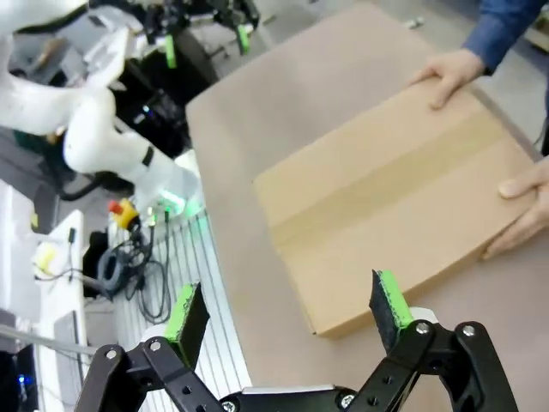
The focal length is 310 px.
1. I'd like to know which is nearer the camera: pixel 262,229 or pixel 524,324.
Pixel 524,324
2. Pixel 399,315 further away than pixel 384,82?
Nope
3. Depth difference? pixel 168,171 vs. pixel 346,253. Round it.
Approx. 41cm
4. I'd like to know the distance between pixel 168,171 and pixel 399,315. Round it.
Approx. 75cm
5. From this vantage point, how far off is pixel 414,59? Round it.
Approx. 56cm
